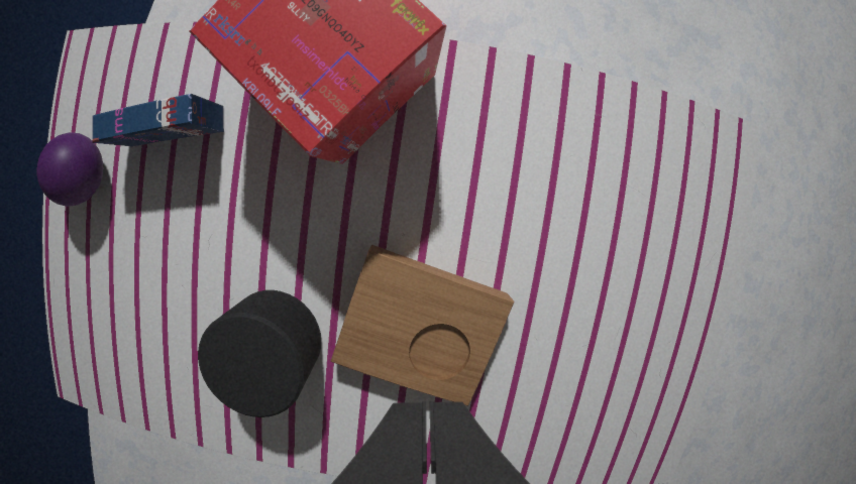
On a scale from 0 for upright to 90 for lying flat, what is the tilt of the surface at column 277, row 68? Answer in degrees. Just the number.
90
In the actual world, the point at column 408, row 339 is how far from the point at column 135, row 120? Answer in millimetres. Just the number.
149
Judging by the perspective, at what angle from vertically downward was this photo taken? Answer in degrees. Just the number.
8
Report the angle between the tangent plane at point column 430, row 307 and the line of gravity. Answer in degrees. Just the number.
90
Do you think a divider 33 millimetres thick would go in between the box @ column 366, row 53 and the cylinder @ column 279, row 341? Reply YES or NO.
YES
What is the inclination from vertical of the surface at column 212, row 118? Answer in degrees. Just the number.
0
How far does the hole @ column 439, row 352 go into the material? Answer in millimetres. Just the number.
4
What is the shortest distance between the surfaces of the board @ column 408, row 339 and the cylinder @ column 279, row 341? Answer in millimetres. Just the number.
7
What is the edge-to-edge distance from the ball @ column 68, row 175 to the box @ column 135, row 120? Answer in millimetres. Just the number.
13
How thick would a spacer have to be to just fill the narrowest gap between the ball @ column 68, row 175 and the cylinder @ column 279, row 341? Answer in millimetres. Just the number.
93
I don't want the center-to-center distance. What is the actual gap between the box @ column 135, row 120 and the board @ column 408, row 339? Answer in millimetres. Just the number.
87
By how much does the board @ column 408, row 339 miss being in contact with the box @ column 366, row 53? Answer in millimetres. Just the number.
38
